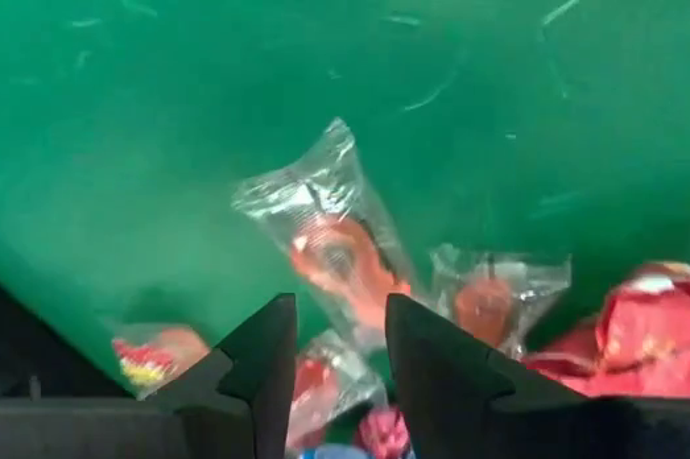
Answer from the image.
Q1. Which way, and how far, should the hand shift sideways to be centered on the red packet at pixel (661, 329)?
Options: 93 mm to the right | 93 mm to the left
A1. 93 mm to the right

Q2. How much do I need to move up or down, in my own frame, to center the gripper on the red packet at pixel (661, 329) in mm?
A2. 11 mm down

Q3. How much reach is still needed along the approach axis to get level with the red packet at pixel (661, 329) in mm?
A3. 11 mm

